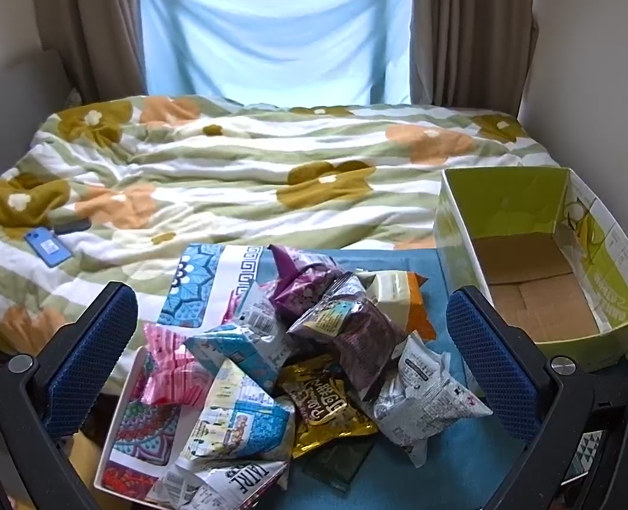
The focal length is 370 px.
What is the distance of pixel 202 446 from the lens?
276 mm

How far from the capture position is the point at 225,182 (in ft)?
3.296

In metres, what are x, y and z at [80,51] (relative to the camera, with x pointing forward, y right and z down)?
(1.156, -1.010, -0.827)

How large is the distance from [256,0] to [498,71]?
1058 millimetres

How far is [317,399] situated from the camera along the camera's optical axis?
352 mm

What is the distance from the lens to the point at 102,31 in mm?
1100

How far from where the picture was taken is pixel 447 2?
1.060 m

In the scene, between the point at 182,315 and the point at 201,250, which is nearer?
the point at 182,315

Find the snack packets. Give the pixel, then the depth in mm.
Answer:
[283,366], 387 mm

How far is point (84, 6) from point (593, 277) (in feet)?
5.880

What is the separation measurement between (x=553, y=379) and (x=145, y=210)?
997 millimetres

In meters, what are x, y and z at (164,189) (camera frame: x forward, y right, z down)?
(0.979, -0.429, -0.178)

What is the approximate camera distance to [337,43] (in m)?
1.351

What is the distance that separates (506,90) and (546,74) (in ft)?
0.756

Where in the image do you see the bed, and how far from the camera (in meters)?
[235,175], 1.013 meters

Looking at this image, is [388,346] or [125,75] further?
[125,75]

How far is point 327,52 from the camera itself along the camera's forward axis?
137.5 centimetres

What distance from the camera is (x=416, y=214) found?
86.8 centimetres

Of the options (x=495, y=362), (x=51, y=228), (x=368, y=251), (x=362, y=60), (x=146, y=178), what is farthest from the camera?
(x=362, y=60)
